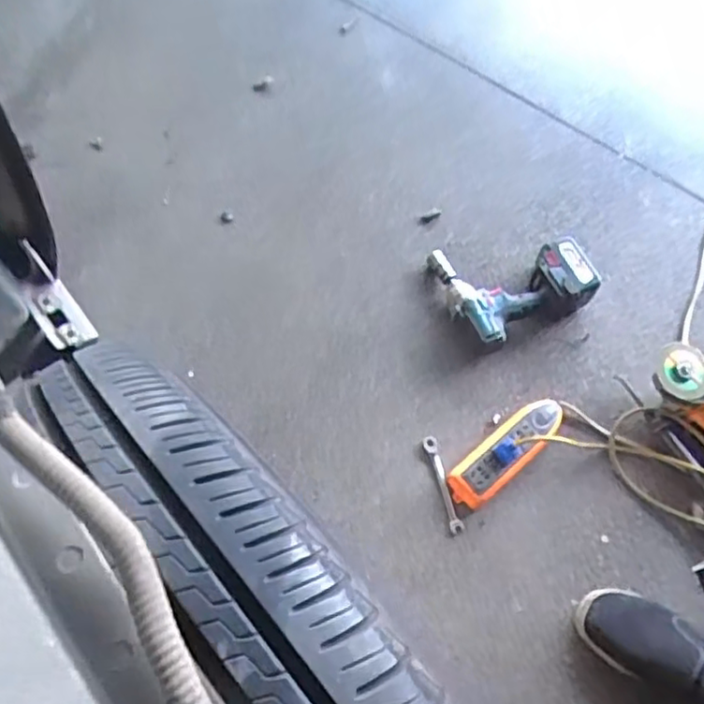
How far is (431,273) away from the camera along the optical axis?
1212mm

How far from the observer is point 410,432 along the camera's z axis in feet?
3.595

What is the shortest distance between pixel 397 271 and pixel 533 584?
0.569m

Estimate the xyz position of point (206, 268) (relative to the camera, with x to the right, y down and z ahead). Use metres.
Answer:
(-0.270, -0.155, 1.237)

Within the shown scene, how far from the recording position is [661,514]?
106.8cm

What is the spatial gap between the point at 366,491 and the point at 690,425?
54.2 centimetres

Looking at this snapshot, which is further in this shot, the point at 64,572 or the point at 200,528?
the point at 200,528

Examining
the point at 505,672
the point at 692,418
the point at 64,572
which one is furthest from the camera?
the point at 692,418

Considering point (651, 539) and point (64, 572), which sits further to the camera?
point (651, 539)

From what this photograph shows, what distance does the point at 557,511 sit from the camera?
106.6 centimetres

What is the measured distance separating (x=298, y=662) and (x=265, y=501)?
0.298ft

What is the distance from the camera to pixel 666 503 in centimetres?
107.2

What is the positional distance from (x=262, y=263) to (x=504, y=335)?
45.3cm

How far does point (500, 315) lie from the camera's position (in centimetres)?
113.3

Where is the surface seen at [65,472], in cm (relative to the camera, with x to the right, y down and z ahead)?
(-8.4, 3.5, 19.5)

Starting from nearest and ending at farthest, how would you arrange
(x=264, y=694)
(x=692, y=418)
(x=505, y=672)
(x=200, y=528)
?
(x=264, y=694) → (x=200, y=528) → (x=505, y=672) → (x=692, y=418)

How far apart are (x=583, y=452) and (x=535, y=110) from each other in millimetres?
725

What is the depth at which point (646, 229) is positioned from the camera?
1.296 meters

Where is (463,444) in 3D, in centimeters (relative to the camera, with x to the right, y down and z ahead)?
(18.2, 15.0, 108.6)

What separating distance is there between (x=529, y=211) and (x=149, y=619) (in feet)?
4.009

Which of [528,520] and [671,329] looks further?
[671,329]

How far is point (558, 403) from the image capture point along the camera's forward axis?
1.117 metres

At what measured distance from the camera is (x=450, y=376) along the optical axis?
3.742ft
